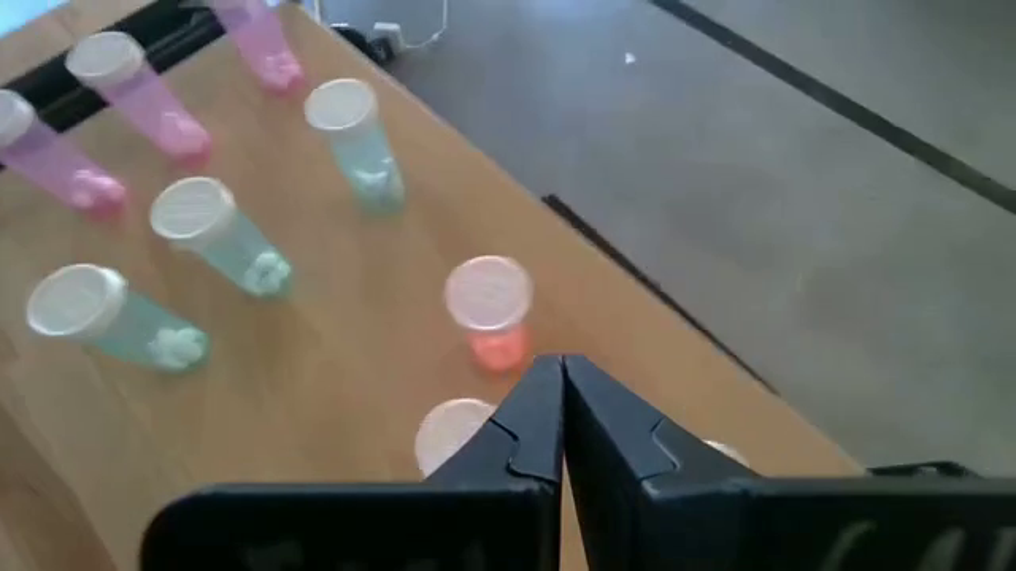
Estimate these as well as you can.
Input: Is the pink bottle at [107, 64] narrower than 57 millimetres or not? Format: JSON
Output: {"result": true}
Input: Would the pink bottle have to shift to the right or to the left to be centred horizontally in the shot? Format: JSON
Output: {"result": "right"}
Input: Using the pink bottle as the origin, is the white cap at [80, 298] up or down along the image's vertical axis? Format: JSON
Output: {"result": "down"}
